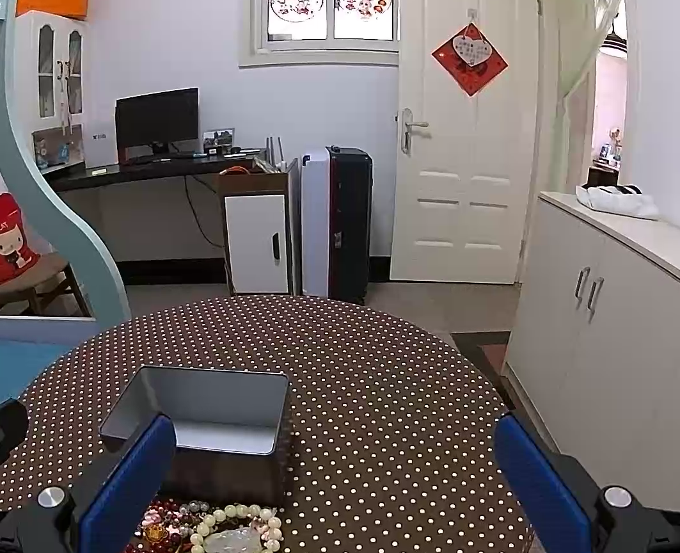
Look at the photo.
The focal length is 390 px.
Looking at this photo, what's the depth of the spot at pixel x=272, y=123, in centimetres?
206.8 cm
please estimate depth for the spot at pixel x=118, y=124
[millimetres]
1911 mm
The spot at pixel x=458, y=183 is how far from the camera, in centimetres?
214.8 cm
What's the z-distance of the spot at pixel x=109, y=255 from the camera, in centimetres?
83.3 cm
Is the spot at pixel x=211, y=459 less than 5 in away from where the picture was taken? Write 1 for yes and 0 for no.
0
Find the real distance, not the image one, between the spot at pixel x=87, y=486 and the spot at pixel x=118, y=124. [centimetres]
240.5 cm
